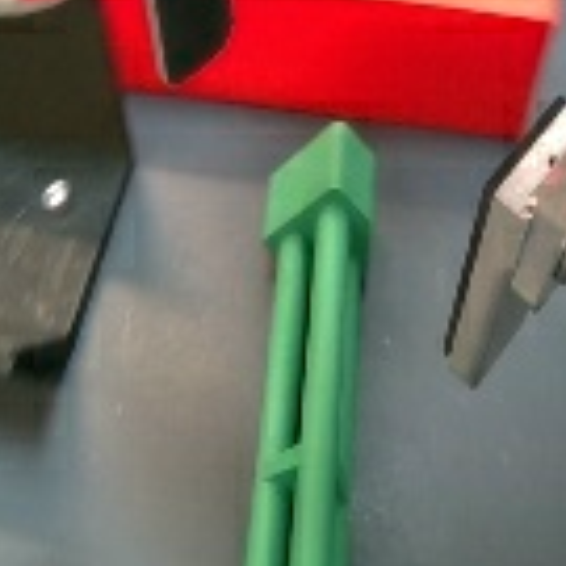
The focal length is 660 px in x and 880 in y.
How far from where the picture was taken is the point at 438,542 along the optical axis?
8.39 inches

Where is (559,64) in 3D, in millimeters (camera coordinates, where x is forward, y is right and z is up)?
(319, 136, 80)

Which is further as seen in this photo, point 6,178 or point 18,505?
point 6,178

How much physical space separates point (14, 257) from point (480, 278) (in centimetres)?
20.2

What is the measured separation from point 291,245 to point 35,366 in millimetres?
102

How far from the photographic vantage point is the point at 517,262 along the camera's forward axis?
11.0 cm

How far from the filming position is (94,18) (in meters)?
0.243

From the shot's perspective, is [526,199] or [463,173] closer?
[526,199]

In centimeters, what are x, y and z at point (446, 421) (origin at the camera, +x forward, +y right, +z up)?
(23.3, 5.9, -3.7)

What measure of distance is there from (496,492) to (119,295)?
0.152 metres

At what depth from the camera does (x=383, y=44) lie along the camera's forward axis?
0.277 m

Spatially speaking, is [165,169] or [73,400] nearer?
[73,400]

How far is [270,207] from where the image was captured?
0.257 meters

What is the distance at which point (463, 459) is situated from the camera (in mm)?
226

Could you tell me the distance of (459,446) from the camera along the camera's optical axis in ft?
0.749

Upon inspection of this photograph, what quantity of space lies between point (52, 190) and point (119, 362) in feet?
0.215

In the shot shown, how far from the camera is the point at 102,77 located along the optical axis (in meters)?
0.260

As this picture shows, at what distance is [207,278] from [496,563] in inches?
5.24

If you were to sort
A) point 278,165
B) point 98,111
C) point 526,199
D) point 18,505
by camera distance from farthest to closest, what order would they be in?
1. point 278,165
2. point 98,111
3. point 18,505
4. point 526,199

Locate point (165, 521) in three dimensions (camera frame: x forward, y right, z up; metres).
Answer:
(0.218, -0.039, -0.060)

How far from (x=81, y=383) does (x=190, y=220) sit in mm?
70

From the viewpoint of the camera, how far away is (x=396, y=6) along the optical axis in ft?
0.873

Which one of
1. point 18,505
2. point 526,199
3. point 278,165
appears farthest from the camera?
point 278,165
